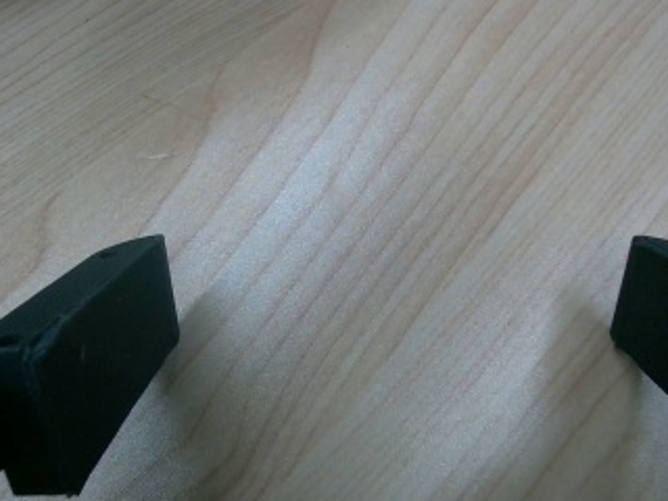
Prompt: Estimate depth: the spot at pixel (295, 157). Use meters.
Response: 0.129 meters

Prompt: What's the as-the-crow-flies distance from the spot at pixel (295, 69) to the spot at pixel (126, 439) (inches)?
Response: 4.4 inches

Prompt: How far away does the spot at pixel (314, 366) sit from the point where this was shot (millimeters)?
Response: 105 millimeters

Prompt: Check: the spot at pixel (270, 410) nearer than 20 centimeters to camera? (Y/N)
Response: Y

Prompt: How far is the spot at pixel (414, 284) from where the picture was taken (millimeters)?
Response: 112 millimeters

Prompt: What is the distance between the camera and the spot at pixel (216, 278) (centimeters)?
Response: 11.5 centimeters

